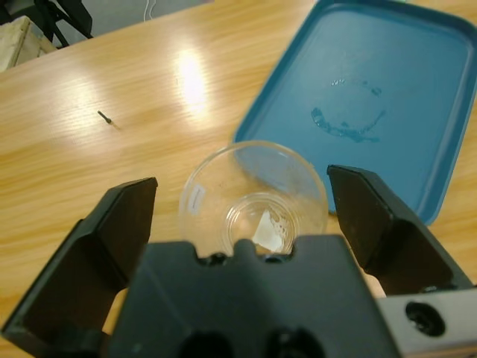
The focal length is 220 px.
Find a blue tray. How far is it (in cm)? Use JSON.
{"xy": [370, 89], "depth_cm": 20.8}
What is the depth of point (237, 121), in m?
0.22
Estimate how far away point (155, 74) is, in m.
0.26
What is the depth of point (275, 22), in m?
0.26
